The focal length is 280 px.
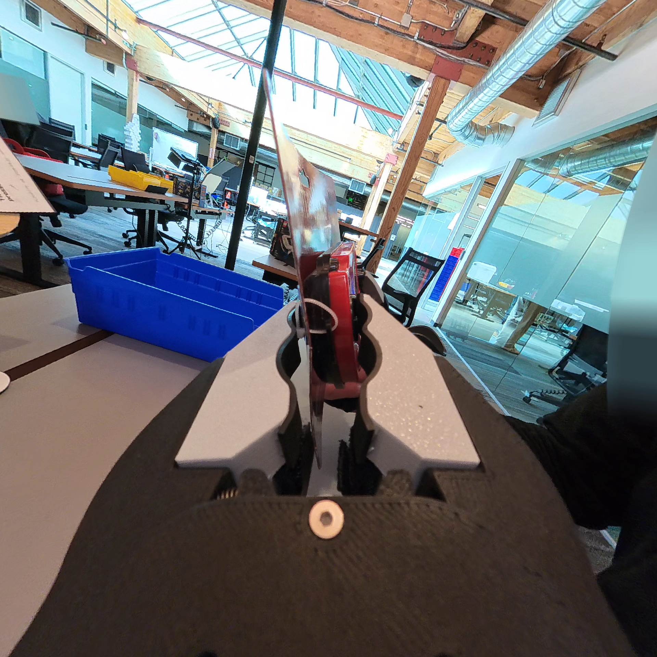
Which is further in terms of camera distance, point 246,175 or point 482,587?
point 246,175

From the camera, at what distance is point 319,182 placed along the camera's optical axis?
5.72 inches

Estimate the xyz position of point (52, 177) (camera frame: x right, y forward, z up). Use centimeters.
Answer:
(-155.4, 155.4, 85.2)

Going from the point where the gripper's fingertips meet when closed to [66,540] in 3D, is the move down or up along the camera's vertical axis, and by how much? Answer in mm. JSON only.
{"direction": "down", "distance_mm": 171}

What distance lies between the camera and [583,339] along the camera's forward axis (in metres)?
2.500

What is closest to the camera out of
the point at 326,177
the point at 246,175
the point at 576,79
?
the point at 326,177

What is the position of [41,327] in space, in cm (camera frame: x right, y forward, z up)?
(-41.4, 39.9, 0.1)

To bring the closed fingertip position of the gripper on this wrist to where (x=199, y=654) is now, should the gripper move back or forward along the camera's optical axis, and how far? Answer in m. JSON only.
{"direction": "back", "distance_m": 0.115}

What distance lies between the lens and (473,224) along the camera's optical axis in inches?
183.65

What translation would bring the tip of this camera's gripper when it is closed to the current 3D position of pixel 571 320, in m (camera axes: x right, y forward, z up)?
(2.554, 2.748, 0.073)

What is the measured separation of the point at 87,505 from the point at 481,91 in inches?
158.72

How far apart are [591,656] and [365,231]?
113.01 inches

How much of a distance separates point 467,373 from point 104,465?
3.333 metres

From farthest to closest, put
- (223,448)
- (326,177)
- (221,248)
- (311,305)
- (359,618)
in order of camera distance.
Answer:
1. (221,248)
2. (326,177)
3. (311,305)
4. (223,448)
5. (359,618)

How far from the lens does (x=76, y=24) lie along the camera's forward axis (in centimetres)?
481.7

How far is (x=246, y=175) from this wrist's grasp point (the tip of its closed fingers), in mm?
1443

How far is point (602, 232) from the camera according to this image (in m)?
2.631

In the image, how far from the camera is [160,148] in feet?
16.354

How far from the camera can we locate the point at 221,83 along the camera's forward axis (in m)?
4.976

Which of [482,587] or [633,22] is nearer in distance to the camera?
[482,587]

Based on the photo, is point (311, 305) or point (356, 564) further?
point (311, 305)

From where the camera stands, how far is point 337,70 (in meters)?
4.693

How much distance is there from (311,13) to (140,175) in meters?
2.819

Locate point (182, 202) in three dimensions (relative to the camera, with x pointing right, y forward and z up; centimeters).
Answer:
(-145.7, 275.8, 126.5)

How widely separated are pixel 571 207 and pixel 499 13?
1.942m

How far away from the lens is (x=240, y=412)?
74 millimetres

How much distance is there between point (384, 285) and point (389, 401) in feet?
8.460
